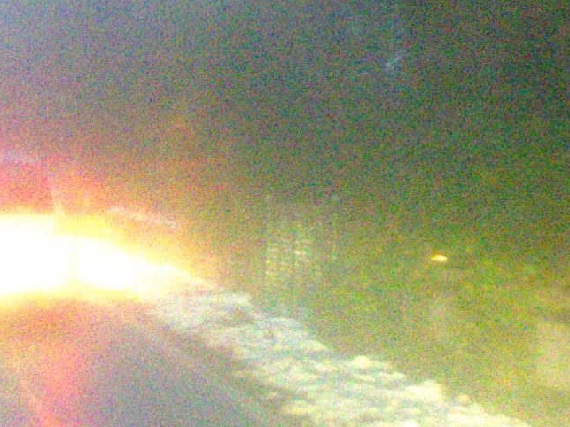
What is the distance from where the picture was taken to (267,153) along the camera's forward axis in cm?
2749

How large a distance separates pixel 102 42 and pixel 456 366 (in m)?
22.0

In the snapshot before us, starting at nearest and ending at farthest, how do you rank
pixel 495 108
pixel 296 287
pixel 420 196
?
pixel 495 108
pixel 420 196
pixel 296 287

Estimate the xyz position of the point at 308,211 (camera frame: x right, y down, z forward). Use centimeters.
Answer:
(20, -2, 2561)

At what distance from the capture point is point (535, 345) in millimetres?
16142

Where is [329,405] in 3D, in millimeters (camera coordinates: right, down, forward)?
(253, 1091, 17434)

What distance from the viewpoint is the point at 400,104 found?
20.2 meters

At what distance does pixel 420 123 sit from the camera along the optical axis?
64.3 feet

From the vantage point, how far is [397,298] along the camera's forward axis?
2090 centimetres

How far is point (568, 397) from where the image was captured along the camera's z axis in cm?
1561

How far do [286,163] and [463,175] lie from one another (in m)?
8.37

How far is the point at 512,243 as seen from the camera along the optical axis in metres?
16.3

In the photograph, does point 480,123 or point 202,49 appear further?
point 202,49

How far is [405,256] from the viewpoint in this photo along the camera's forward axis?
21041 mm

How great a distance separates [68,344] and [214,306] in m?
2.76

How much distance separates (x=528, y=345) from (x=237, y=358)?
5.33m

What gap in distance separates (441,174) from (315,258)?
560 cm

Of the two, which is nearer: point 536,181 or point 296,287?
point 536,181

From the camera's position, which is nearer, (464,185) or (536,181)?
(536,181)

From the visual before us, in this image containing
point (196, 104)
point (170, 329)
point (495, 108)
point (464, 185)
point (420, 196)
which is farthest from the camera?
point (196, 104)

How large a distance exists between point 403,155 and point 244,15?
7.74 m

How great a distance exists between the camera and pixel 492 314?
17.2 m

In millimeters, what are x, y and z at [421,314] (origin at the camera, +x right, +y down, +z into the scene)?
(907, 673, 20313)
